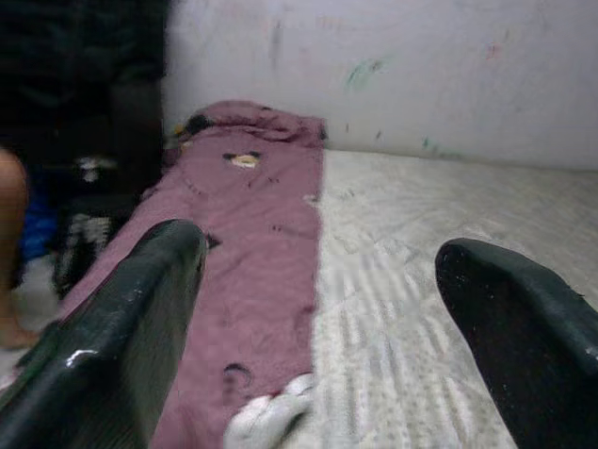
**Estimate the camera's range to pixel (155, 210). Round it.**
Roughly 85 centimetres

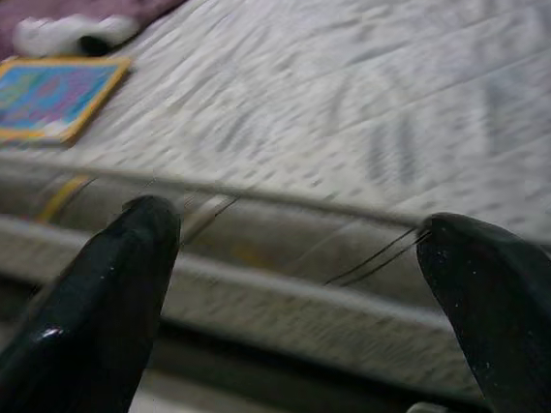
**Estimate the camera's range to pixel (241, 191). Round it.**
Roughly 32 centimetres

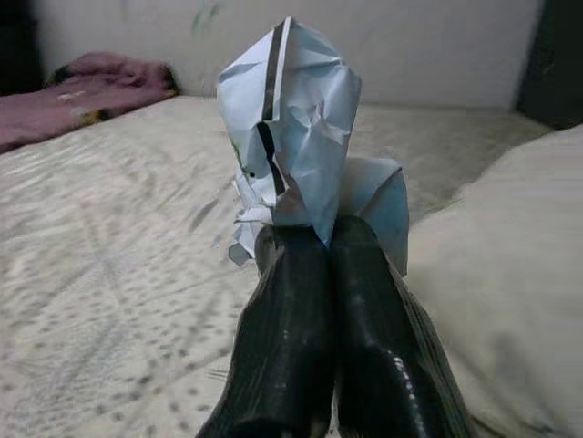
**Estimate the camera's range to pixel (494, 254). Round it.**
Roughly 25 centimetres

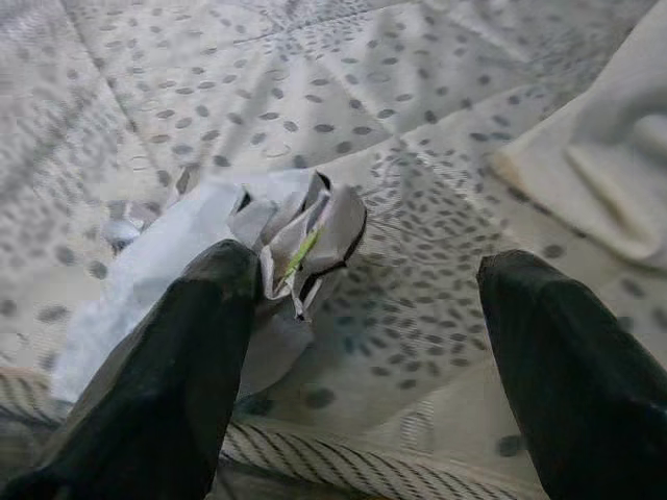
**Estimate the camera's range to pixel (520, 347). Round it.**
Roughly 8 centimetres

